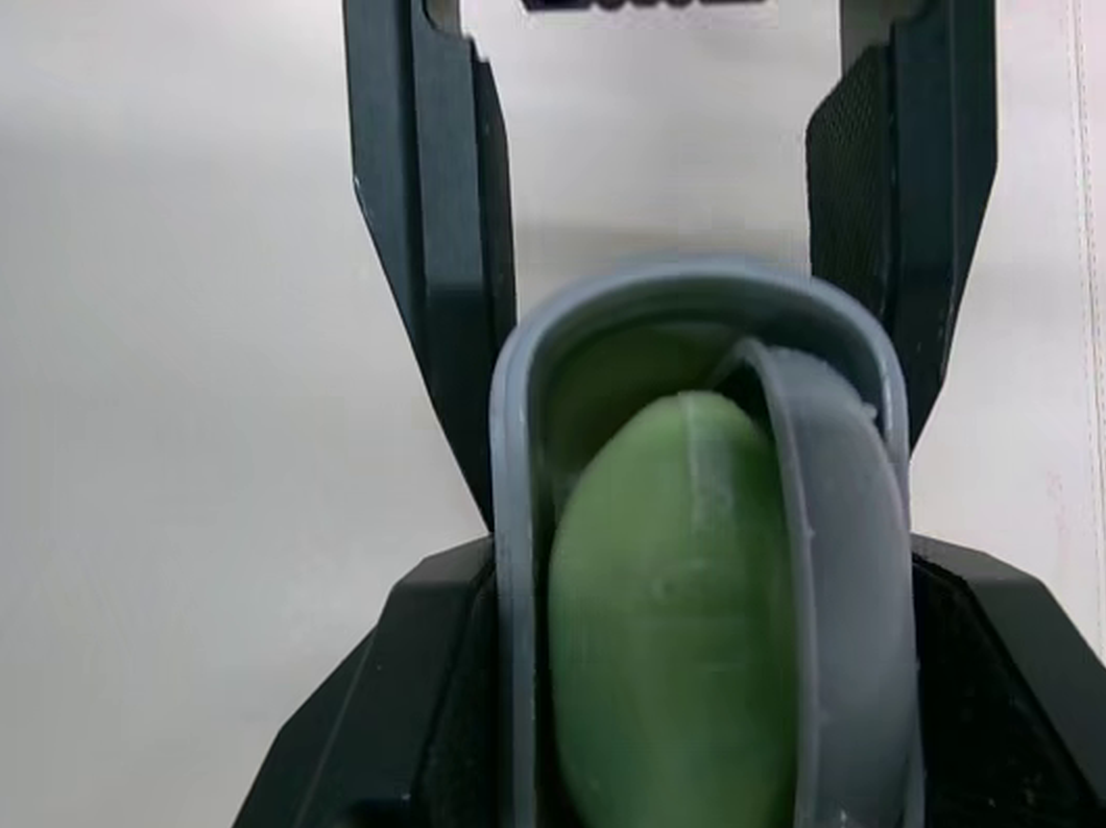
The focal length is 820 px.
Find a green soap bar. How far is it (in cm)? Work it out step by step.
Location: (675, 616)
Edges: (549, 657), (793, 651)
Size in pixels = √((793 − 549)² + (657 − 651)²) = 244 px
Real size ≈ 2.1 cm
Depth = focal length × real size ÷ size in pixels = 820 × 2.1 ÷ 244 = 7.1 cm
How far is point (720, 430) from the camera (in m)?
0.069
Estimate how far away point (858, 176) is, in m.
0.095
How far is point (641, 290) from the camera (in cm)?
8.1
